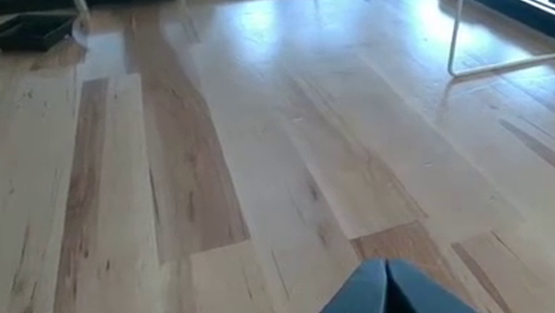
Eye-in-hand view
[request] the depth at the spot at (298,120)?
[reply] 32.3 cm
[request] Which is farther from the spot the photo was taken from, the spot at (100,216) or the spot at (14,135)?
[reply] the spot at (14,135)
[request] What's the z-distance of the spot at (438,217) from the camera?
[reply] 22.9 cm
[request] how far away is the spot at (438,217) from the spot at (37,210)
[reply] 21.3 cm
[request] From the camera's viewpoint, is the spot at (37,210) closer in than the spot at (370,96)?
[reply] yes
